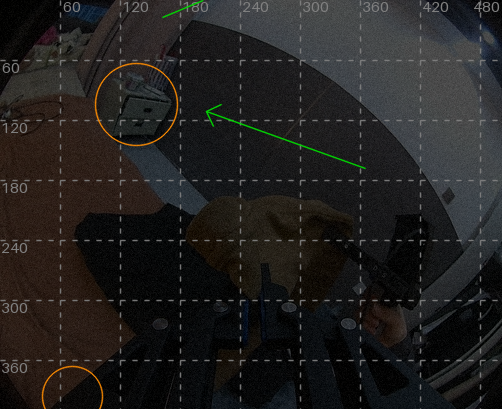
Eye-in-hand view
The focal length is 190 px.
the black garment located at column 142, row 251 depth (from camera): 28.3 centimetres.
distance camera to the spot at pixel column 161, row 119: 120.6 centimetres.
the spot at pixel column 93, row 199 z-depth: 30.6 centimetres.
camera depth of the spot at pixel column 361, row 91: 75.3 centimetres.
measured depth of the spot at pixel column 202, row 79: 105.2 centimetres.
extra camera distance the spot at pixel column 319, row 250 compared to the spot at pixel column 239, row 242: 7.9 centimetres.
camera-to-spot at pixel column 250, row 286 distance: 9.0 centimetres.
